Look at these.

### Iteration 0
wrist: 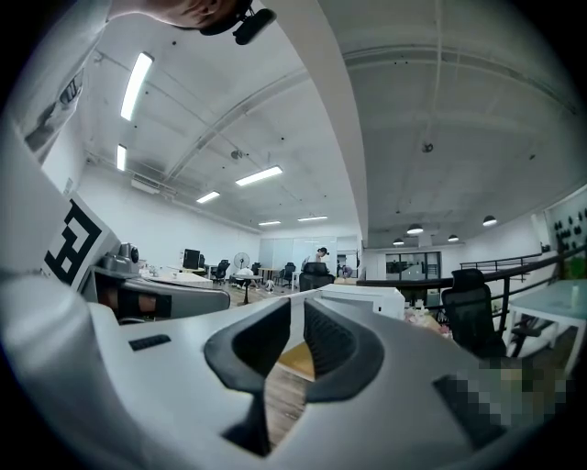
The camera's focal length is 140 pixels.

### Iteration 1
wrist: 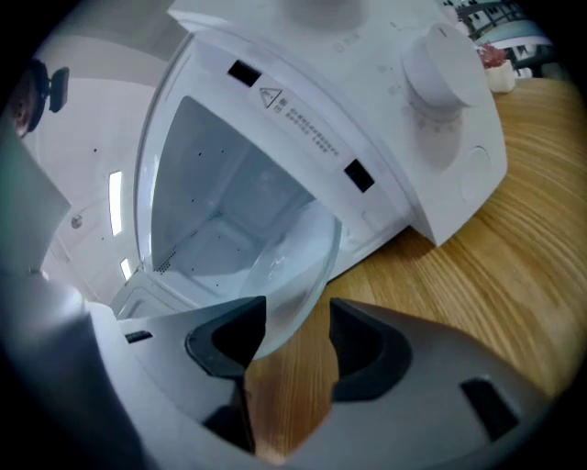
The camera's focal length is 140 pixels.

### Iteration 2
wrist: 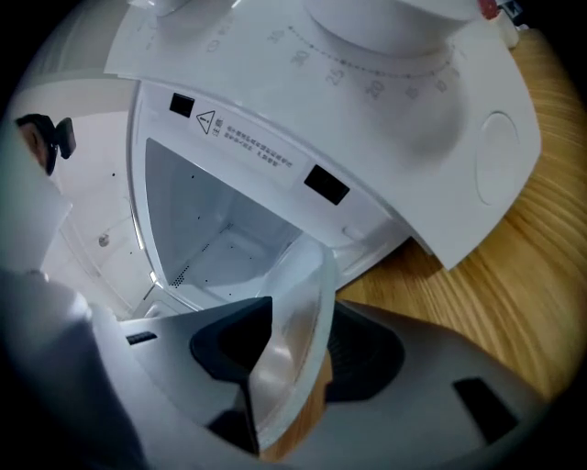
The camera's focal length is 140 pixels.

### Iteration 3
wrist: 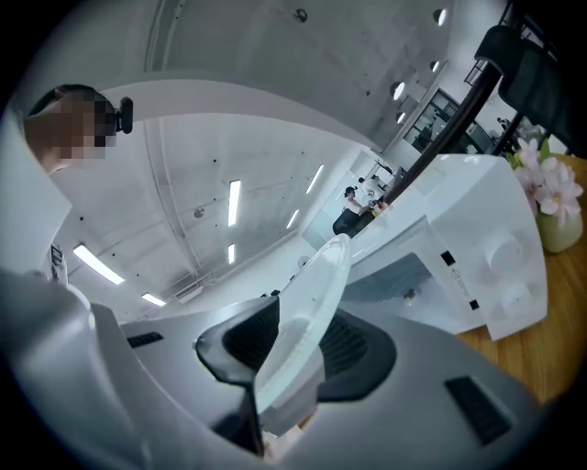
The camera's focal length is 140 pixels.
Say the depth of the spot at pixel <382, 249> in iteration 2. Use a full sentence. The distance from the camera to the spot at pixel <382, 249> in iteration 2 comes out to 0.08 metres.
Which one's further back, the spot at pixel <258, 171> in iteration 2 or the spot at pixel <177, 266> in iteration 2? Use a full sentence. Given the spot at pixel <258, 171> in iteration 2 and the spot at pixel <177, 266> in iteration 2, the farther one from the lens is the spot at pixel <177, 266> in iteration 2.
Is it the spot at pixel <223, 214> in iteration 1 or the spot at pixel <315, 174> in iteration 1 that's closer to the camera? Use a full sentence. In the depth comparison of the spot at pixel <223, 214> in iteration 1 and the spot at pixel <315, 174> in iteration 1, the closer one is the spot at pixel <315, 174> in iteration 1.
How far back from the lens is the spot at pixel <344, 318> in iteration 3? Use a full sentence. From where the picture was taken, the spot at pixel <344, 318> in iteration 3 is about 0.07 metres away.
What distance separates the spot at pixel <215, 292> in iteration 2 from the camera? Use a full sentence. Looking through the camera, the spot at pixel <215, 292> in iteration 2 is about 0.27 metres away.
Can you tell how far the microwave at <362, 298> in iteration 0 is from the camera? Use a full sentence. The camera is separated from the microwave at <362, 298> in iteration 0 by 0.58 metres.
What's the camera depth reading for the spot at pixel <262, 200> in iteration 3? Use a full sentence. The spot at pixel <262, 200> in iteration 3 is at a depth of 3.79 metres.
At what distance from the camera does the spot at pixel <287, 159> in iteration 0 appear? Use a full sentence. Seen from the camera, the spot at pixel <287, 159> in iteration 0 lies at a depth of 2.89 metres.
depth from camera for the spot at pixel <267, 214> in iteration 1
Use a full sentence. Seen from the camera, the spot at pixel <267, 214> in iteration 1 lies at a depth of 0.38 metres.
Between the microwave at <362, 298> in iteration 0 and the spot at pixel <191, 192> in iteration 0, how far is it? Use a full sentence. The distance separating the spot at pixel <191, 192> in iteration 0 and the microwave at <362, 298> in iteration 0 is roughly 5.18 metres.
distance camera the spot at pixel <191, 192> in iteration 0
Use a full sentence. Measured from the camera, the spot at pixel <191, 192> in iteration 0 is 3.76 metres away.
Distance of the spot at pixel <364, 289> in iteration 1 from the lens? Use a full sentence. The distance from the camera to the spot at pixel <364, 289> in iteration 1 is 0.13 metres.
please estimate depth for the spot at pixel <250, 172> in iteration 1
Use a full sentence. The camera depth at the spot at pixel <250, 172> in iteration 1 is 0.31 metres.
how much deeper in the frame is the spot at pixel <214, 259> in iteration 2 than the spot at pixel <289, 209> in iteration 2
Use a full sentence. The spot at pixel <214, 259> in iteration 2 is more remote from the camera than the spot at pixel <289, 209> in iteration 2 by 0.23 metres.
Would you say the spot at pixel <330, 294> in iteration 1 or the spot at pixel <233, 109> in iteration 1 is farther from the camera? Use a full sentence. Comparing the spot at pixel <330, 294> in iteration 1 with the spot at pixel <233, 109> in iteration 1, the object at greater depth is the spot at pixel <330, 294> in iteration 1.
